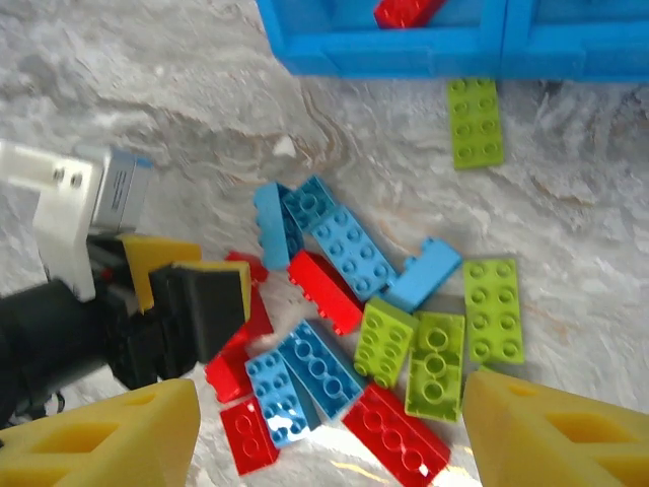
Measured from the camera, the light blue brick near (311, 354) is 27 cm away.
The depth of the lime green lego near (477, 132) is 26 cm.
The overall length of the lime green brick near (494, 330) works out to 6 cm.
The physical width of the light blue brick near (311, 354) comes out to 4 cm.
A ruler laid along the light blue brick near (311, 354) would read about 6 cm.
